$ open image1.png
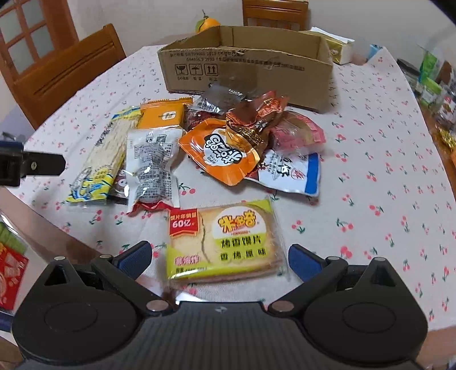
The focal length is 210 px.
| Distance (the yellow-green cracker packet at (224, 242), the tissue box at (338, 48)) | 521mm |
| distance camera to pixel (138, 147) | 207mm |
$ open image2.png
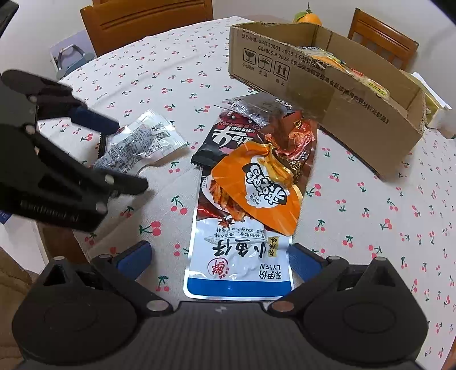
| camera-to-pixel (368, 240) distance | 154mm |
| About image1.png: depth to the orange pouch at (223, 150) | 209mm |
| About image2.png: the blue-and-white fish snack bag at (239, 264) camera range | 137mm |
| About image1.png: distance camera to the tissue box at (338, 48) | 358mm |
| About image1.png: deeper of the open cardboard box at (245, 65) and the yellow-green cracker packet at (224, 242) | The open cardboard box |
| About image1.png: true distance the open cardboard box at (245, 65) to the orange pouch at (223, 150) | 136mm |
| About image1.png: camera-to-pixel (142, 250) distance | 115mm |
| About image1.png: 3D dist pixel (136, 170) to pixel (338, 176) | 206mm |
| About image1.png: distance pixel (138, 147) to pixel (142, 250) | 130mm |
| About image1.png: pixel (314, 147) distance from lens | 198mm |
